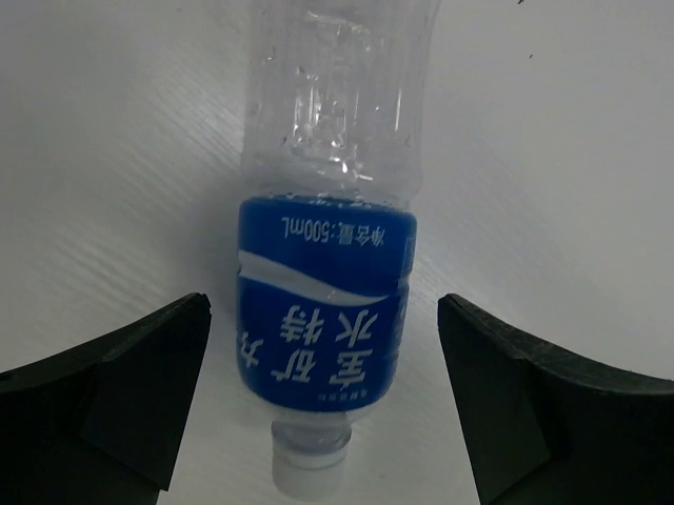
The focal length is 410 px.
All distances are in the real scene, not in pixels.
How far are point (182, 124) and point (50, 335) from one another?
101 mm

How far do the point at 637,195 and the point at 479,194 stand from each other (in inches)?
3.77

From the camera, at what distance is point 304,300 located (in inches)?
4.99

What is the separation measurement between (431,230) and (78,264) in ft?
0.501

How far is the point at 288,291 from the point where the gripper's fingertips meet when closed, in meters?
0.025

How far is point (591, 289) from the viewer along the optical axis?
0.222 metres

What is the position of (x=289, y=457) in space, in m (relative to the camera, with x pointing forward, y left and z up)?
(0.156, 0.020, -0.076)

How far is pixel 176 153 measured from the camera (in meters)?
0.166

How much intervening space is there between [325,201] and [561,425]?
0.280ft

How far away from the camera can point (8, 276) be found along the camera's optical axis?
0.160 metres

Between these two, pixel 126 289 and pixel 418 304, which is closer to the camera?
pixel 126 289

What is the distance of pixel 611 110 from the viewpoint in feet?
0.684

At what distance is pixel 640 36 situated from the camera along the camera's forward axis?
0.675 feet

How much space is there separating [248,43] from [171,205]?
0.239ft

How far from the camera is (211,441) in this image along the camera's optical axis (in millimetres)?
188

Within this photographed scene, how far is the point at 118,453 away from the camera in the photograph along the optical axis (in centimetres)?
9.0

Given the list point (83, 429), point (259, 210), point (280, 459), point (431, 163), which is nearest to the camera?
point (83, 429)

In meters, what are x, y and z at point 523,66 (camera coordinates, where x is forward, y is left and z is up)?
(0.193, -0.087, 0.091)

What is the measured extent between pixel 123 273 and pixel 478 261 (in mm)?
162

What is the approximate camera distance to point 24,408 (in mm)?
63

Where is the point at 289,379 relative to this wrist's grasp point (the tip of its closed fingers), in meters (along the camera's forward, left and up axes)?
(-0.018, 0.011, -0.023)

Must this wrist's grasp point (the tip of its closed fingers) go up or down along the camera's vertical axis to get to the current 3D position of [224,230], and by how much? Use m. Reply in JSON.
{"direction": "up", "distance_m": 0.028}

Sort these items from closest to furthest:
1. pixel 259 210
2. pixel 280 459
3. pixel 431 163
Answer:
1. pixel 259 210
2. pixel 280 459
3. pixel 431 163

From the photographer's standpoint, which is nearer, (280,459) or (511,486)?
(511,486)

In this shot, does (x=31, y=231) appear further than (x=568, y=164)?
No

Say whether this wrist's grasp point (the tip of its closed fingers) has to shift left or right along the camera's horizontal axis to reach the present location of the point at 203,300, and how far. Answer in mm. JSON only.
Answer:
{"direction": "left", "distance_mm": 43}

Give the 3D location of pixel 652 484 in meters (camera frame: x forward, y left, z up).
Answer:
(0.053, -0.041, -0.030)
